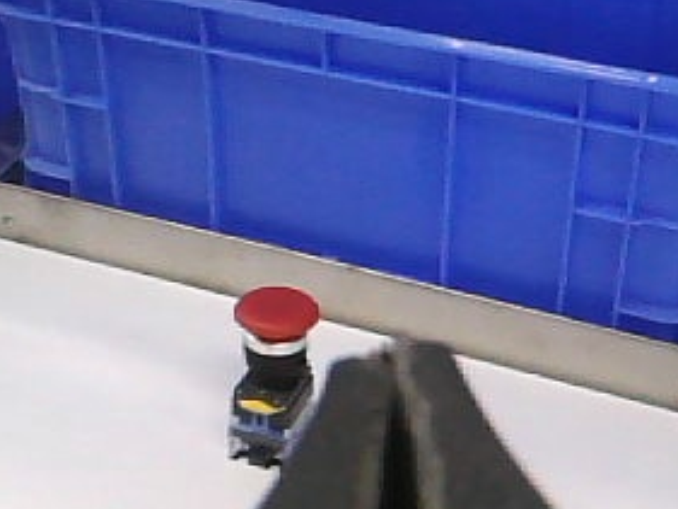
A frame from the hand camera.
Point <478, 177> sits 60.3 cm from the camera.
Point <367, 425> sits 9.8 cm from the camera.
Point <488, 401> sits 61.5 cm from the camera.
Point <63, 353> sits 63.1 cm from the camera.
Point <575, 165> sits 57.6 cm from the camera.
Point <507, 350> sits 64.2 cm from the camera.
